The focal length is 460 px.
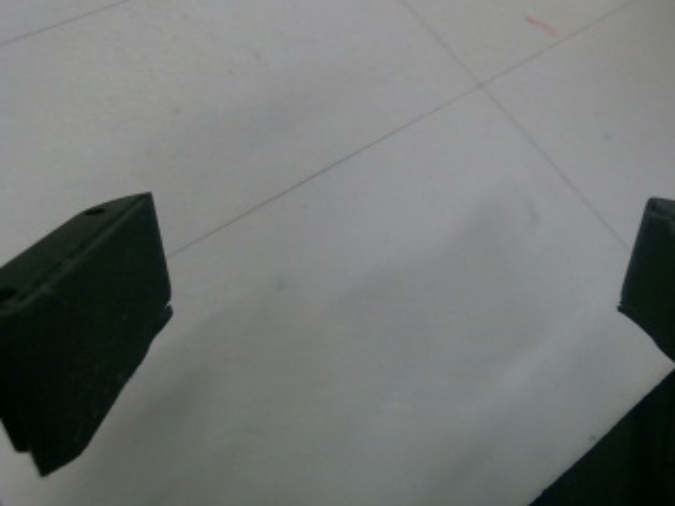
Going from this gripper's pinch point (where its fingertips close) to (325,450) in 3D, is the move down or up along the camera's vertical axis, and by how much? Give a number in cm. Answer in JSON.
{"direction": "down", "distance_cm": 5.3}

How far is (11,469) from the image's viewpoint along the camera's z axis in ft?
0.337

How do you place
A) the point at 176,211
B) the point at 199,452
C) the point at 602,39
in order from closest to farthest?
the point at 199,452 → the point at 176,211 → the point at 602,39

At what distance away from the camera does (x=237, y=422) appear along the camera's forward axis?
11.4cm

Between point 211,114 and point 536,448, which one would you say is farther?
point 211,114

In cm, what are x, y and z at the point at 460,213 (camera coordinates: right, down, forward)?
(3.8, -1.2, 13.9)

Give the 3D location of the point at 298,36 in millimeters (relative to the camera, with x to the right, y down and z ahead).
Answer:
(-13, -75, 160)

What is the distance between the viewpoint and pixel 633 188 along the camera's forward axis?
14.7 centimetres

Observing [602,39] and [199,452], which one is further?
[602,39]

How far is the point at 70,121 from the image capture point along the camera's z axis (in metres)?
0.141

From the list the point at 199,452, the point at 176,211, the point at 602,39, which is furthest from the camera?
the point at 602,39

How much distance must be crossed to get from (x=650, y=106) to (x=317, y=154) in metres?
0.125

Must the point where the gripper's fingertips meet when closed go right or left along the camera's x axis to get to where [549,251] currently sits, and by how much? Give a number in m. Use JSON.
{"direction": "right", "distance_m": 0.053}

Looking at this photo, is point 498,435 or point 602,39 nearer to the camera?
point 498,435

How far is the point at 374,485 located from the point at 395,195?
0.264 feet

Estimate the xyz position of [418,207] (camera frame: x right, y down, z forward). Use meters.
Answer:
(0.025, -0.014, 0.139)

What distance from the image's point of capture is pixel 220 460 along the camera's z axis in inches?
4.35

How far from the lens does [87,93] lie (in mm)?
145

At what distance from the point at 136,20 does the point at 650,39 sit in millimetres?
192

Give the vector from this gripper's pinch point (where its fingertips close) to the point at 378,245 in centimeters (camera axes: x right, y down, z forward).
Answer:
(0.0, 0.2, 2.6)

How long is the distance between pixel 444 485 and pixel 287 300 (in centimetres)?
6.1

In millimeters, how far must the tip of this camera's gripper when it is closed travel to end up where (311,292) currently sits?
31

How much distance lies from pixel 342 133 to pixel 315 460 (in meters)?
0.095

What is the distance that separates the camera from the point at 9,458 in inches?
3.92

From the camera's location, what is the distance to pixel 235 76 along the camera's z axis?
151 mm

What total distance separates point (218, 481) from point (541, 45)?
0.584 ft

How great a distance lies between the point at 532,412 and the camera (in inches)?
4.68
